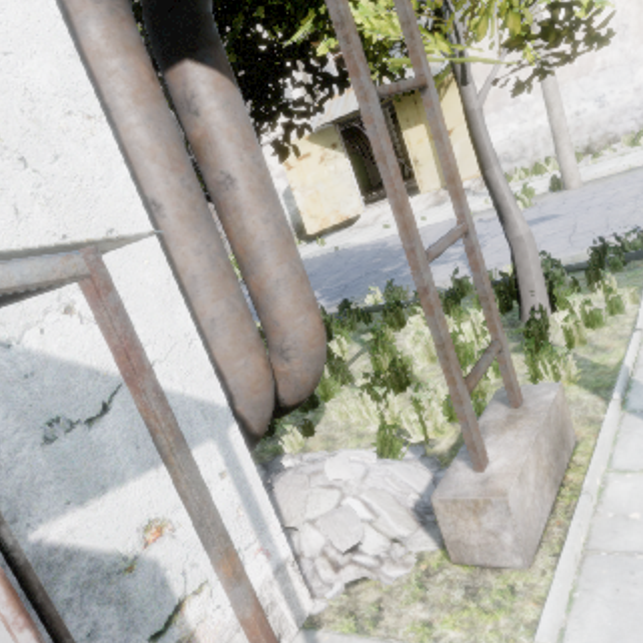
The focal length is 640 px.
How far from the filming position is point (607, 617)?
373 cm

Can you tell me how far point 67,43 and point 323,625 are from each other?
4137mm

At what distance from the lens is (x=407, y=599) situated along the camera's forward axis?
4454 mm

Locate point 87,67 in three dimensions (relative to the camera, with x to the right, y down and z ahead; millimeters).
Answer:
(-1684, -1795, 4698)

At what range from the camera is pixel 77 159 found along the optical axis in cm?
370

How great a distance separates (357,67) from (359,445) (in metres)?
4.34

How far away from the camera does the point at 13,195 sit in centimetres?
333

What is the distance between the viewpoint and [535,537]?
451 cm

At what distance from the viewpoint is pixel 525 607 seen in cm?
402

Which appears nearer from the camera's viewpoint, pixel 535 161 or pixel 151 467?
pixel 151 467

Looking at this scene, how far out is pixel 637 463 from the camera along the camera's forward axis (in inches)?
201

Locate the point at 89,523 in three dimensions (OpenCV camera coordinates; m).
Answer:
(-1.25, 1.09, 3.33)

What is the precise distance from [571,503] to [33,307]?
160 inches

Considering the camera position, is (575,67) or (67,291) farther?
(575,67)

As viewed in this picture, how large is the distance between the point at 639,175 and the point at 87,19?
15383mm

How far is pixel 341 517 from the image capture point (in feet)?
16.8

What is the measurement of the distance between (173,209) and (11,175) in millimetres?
1651

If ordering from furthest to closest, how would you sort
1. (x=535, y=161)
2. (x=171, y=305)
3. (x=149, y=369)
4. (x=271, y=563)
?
1. (x=535, y=161)
2. (x=271, y=563)
3. (x=171, y=305)
4. (x=149, y=369)

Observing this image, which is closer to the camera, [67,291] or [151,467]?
[67,291]

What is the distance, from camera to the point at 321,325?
20.3ft

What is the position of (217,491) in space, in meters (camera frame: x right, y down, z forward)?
(-0.69, 1.13, 4.12)

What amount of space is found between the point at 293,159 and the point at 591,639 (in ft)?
82.9

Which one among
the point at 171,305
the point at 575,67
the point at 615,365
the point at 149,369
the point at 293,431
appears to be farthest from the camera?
the point at 575,67
